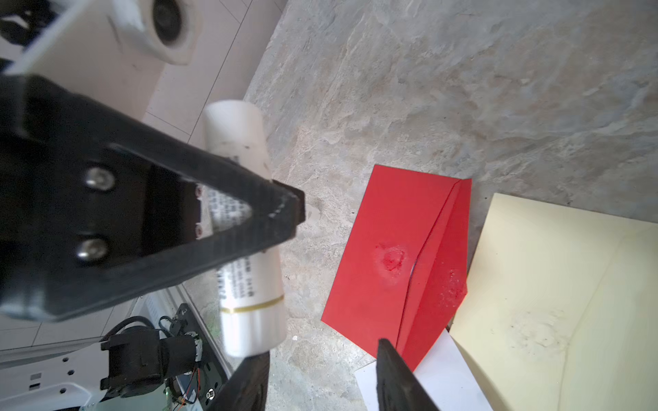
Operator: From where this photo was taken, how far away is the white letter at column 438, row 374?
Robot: roughly 24.0 cm
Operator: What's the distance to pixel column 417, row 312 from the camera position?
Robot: roughly 26.3 cm
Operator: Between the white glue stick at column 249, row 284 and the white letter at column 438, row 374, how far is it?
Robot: roughly 25.2 cm
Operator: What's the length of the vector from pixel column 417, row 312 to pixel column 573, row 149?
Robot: roughly 21.3 cm
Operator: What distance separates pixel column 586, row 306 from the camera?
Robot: roughly 19.4 cm
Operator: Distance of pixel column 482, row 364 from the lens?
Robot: roughly 22.4 cm
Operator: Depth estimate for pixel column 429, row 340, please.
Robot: roughly 23.5 cm
